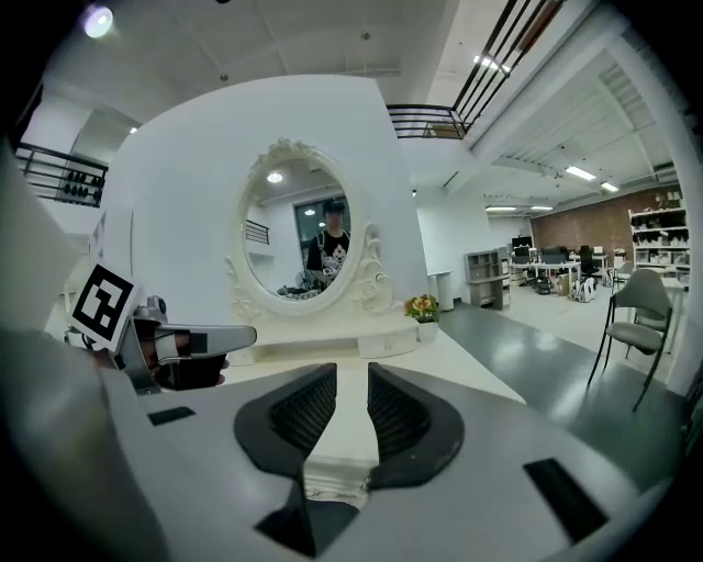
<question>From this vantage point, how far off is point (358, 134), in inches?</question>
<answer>21.0in.</answer>
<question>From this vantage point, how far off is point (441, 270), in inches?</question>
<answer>124.1in.</answer>
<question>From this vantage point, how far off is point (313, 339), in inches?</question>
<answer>18.3in.</answer>
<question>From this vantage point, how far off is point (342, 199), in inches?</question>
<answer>22.1in.</answer>
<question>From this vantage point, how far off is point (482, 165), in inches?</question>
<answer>72.4in.</answer>
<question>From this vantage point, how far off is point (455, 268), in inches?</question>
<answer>122.4in.</answer>
